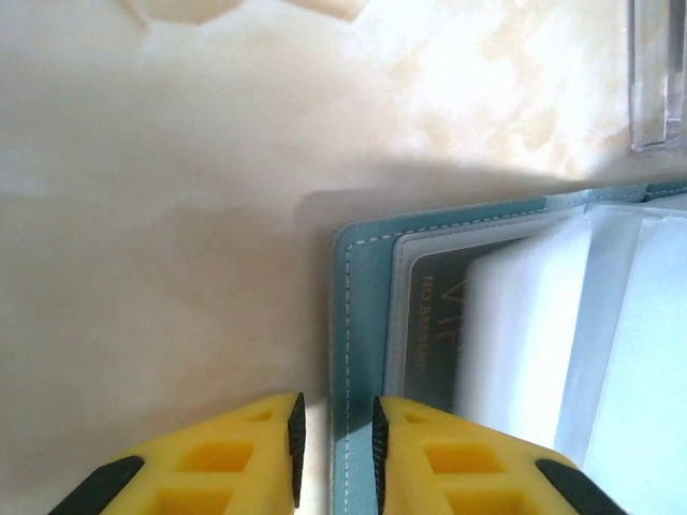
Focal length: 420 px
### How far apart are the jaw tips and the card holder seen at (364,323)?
I estimate 2.4 cm.

